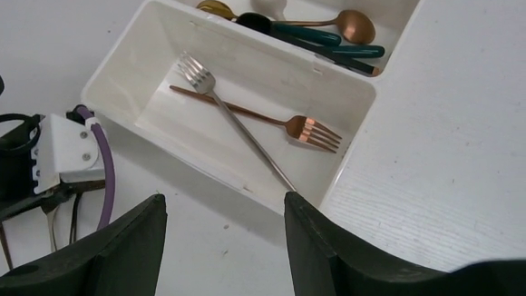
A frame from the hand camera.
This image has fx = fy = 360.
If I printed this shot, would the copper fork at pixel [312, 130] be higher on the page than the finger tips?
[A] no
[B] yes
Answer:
B
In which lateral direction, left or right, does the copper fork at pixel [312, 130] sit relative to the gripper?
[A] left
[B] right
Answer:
B
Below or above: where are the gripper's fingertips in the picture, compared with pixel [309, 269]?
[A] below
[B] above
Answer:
B
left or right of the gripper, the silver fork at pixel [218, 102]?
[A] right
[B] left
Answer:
B
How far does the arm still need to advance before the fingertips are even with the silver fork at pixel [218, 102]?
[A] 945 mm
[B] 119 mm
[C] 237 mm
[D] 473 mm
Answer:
C
